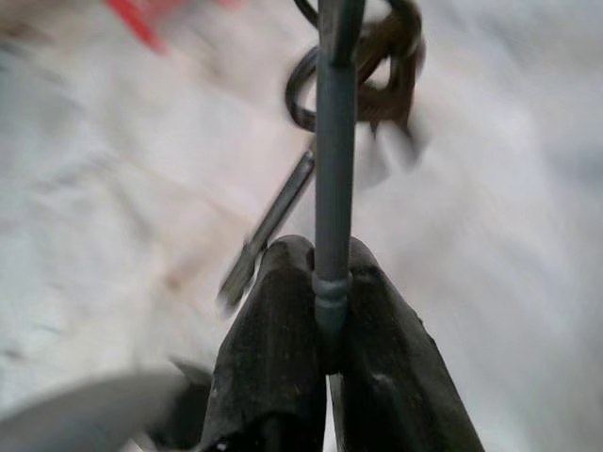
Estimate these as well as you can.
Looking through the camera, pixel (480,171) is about 77.2 centimetres away.
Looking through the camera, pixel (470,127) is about 80.3 centimetres away.
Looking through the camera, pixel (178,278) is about 100.2 centimetres away.
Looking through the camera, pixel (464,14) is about 88.6 centimetres away.
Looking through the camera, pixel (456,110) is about 82.4 centimetres away.
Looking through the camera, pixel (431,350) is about 6.0 centimetres away.
